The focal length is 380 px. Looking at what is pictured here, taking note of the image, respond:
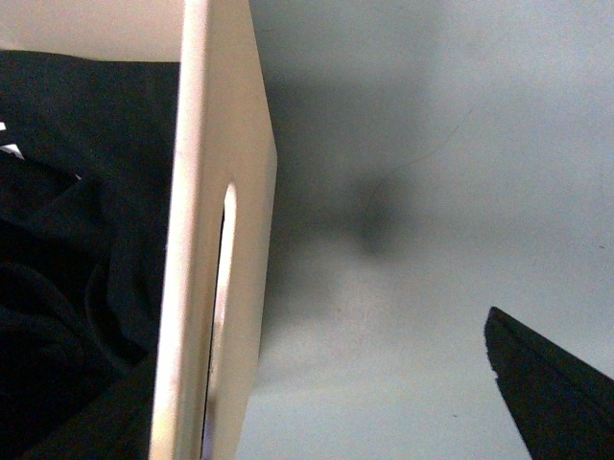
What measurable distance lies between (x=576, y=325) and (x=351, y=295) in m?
0.164

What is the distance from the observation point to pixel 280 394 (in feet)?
0.920

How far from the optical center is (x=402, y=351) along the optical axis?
10.89 inches

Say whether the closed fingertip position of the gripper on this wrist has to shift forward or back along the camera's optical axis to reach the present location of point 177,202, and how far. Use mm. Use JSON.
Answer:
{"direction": "back", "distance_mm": 38}

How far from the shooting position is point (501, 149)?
10.79 inches

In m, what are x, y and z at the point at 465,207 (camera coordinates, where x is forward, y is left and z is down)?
(0.275, -0.114, -0.020)

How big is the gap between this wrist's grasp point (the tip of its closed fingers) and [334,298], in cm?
18.0

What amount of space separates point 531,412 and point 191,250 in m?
0.080

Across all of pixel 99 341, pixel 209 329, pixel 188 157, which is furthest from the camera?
pixel 99 341

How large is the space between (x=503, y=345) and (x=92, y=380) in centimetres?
24.3

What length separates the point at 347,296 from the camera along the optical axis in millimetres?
278

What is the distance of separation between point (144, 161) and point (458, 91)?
221 millimetres

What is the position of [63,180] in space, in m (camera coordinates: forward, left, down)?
(0.237, 0.152, -0.034)

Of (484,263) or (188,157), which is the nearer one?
(188,157)

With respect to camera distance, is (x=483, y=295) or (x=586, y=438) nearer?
(x=586, y=438)

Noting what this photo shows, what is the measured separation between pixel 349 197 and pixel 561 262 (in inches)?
6.31

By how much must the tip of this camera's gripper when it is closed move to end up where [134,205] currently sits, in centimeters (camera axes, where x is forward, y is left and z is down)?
(12.8, 11.2, -4.0)

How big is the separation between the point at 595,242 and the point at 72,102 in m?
0.363

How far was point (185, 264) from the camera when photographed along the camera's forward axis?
64 millimetres

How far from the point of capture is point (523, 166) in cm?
27.4

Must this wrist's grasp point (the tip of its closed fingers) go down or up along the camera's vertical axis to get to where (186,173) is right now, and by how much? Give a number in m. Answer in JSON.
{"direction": "up", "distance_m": 0.032}

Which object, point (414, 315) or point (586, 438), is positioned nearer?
point (586, 438)

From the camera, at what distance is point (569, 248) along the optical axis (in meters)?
0.274

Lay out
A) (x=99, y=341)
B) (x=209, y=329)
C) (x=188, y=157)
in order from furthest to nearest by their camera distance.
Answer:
1. (x=99, y=341)
2. (x=209, y=329)
3. (x=188, y=157)

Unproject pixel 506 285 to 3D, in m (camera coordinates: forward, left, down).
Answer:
(0.275, -0.144, 0.037)

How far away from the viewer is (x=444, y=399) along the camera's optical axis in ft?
0.905

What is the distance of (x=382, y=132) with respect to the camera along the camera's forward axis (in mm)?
277
